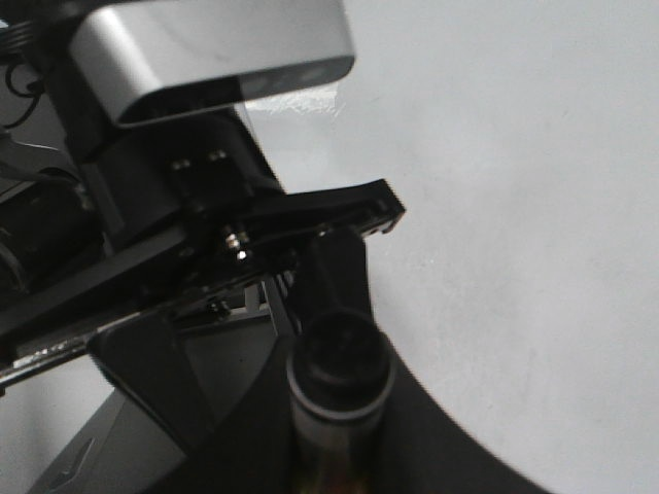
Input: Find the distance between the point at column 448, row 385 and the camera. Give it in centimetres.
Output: Approximately 29.8 centimetres.
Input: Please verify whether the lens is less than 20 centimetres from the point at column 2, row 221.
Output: No
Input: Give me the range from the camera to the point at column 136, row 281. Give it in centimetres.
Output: 15.1 centimetres or so.
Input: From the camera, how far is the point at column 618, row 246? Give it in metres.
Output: Close to 0.276 metres.
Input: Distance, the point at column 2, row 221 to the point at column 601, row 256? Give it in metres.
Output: Estimated: 0.394 metres.
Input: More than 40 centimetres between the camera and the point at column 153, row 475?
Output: No
